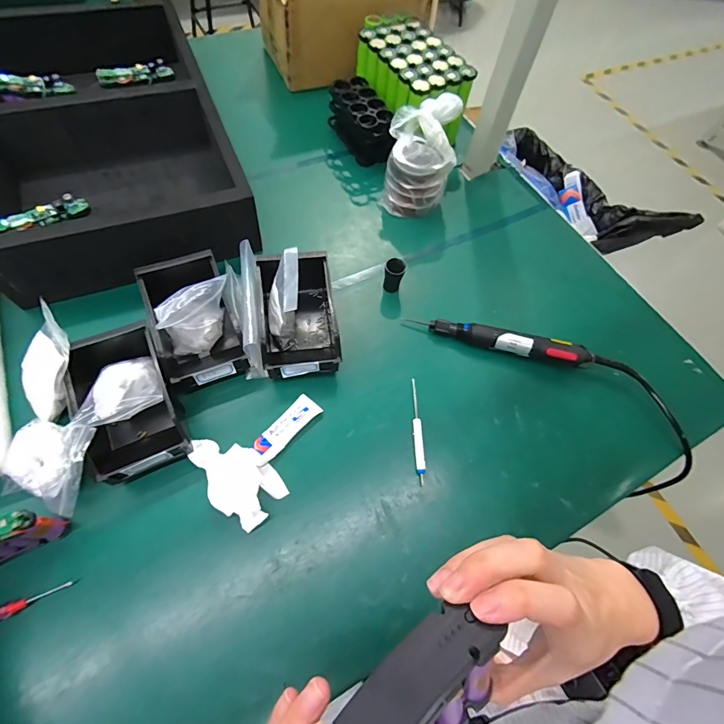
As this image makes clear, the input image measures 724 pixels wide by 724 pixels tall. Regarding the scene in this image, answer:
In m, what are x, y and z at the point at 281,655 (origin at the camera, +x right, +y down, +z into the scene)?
(-0.087, 0.314, 0.415)

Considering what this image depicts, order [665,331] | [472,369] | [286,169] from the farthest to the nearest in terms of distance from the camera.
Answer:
[286,169] → [665,331] → [472,369]

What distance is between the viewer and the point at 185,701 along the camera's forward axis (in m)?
0.393

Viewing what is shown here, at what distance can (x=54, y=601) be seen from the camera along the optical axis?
43.2 cm

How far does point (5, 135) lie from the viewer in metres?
0.597

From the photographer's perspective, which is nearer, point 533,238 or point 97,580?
point 97,580

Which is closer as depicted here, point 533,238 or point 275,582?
point 275,582

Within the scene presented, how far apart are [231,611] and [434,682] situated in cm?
34.2

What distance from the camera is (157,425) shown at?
52.7 centimetres

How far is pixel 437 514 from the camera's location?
492 millimetres

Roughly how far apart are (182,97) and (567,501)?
87.5cm

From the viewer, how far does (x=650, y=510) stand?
1.333 m

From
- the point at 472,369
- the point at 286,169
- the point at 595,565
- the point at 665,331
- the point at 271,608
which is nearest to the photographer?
the point at 595,565

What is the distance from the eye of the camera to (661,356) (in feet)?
2.079

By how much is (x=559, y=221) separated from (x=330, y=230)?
45.1 centimetres

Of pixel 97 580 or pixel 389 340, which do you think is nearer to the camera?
pixel 97 580

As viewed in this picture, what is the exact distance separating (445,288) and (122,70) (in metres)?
0.670

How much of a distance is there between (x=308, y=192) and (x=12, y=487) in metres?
0.654

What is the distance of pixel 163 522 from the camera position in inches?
18.60

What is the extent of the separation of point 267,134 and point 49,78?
36.6 cm

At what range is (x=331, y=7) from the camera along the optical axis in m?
0.750

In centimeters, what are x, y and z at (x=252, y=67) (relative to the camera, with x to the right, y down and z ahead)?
(-25.9, -69.6, 91.6)

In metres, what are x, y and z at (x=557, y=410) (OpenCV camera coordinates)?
(0.292, 0.073, 0.580)
